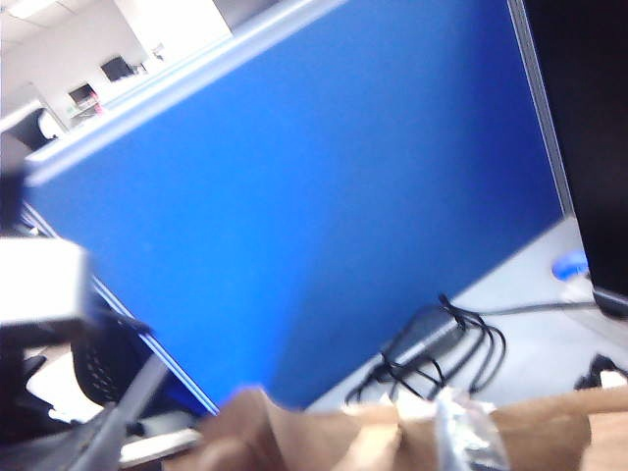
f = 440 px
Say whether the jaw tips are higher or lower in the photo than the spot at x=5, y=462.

higher

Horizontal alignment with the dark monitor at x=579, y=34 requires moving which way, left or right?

right

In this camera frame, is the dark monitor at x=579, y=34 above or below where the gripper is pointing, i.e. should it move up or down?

up

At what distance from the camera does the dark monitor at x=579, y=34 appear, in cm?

27

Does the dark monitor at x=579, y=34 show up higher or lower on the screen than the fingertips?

higher

